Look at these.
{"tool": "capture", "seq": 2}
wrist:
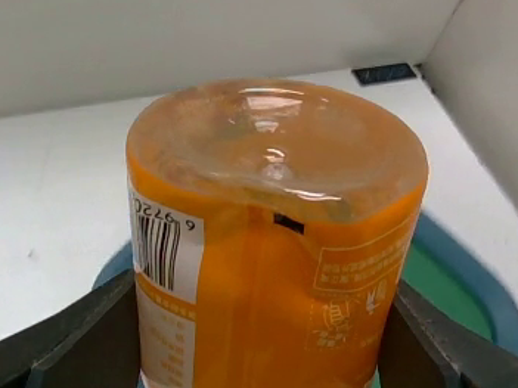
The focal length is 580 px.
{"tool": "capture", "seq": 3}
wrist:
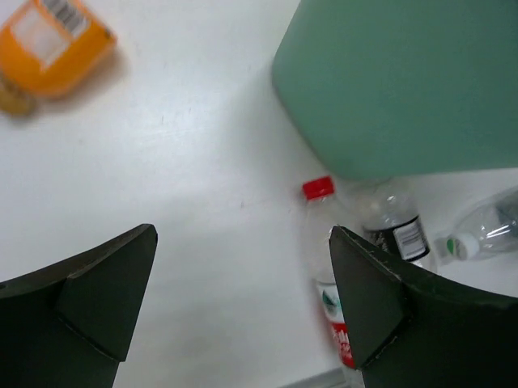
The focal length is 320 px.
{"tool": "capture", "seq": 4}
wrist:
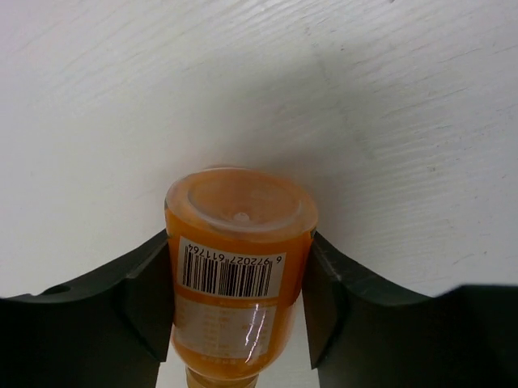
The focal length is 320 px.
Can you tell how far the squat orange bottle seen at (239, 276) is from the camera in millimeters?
101 millimetres
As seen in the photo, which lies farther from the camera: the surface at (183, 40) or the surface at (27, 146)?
The surface at (27, 146)
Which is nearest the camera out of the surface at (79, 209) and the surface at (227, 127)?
The surface at (227, 127)
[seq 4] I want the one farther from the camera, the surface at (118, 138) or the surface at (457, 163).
The surface at (118, 138)
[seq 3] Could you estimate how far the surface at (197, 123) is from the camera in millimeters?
331 millimetres
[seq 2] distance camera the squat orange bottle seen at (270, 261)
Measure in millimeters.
103 millimetres
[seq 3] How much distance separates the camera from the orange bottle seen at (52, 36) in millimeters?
246 millimetres
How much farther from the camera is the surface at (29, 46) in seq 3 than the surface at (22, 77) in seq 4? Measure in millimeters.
89 millimetres
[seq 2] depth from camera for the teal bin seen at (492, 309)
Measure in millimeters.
352 millimetres
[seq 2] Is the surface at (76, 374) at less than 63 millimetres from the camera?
No
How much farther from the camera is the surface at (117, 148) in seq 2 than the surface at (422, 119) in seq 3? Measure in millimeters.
457 millimetres
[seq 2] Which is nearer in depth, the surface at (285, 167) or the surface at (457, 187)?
The surface at (285, 167)
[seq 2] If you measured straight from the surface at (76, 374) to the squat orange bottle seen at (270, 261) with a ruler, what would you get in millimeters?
38 millimetres
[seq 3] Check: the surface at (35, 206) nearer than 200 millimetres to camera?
No
